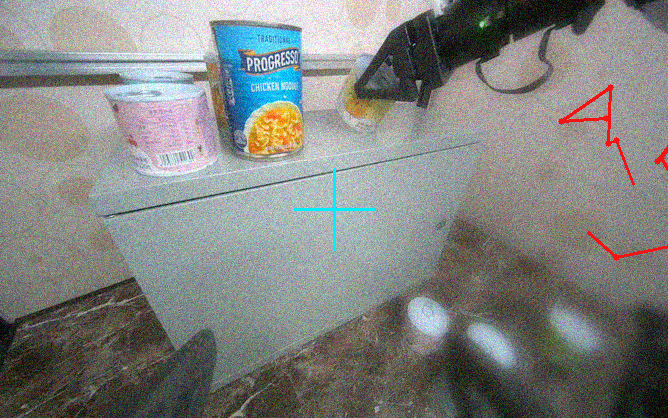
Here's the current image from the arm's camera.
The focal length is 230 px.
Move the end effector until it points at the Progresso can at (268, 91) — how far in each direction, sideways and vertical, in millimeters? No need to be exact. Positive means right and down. [-54, -82]
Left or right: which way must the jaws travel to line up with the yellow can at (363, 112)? right
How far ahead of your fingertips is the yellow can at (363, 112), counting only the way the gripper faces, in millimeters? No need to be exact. 275
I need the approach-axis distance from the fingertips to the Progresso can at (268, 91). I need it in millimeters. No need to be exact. 177
